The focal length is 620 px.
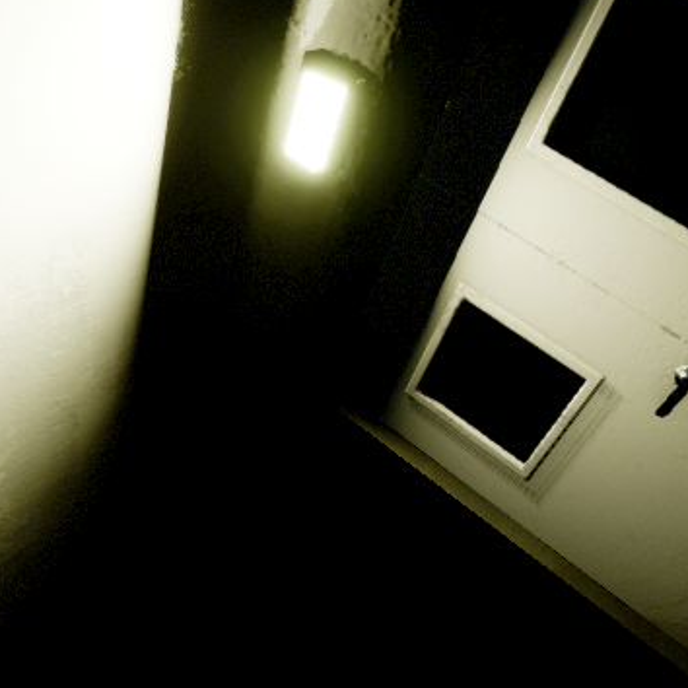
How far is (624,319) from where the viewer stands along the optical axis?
2.48 m

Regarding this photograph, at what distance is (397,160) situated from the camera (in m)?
2.63

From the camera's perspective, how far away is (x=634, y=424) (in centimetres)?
270

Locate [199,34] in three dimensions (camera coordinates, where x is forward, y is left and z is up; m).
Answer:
(2.60, 0.60, 1.32)

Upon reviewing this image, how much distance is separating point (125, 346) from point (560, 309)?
2402mm

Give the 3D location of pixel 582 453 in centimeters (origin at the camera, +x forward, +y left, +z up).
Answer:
(295, -116, -52)

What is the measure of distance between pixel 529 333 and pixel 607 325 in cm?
36

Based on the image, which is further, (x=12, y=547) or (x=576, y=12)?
(x=12, y=547)

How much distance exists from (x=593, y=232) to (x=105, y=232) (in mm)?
2163

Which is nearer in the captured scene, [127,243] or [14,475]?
[127,243]

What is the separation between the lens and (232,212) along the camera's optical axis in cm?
341

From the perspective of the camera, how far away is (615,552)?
3.13m

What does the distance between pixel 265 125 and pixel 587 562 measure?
9.06 feet

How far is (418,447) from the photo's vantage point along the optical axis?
3611 mm

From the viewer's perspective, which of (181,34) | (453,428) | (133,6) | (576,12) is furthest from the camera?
(453,428)

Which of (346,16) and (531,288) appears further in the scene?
(531,288)

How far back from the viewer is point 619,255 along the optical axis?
2.35 m

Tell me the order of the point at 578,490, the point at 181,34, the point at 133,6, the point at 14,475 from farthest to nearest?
the point at 14,475 → the point at 578,490 → the point at 181,34 → the point at 133,6

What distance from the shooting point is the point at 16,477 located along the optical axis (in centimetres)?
373

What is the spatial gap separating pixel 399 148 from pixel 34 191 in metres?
1.42

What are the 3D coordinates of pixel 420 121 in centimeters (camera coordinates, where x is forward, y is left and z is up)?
(247, -32, 93)

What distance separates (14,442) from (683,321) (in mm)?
3229

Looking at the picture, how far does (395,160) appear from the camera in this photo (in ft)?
8.64
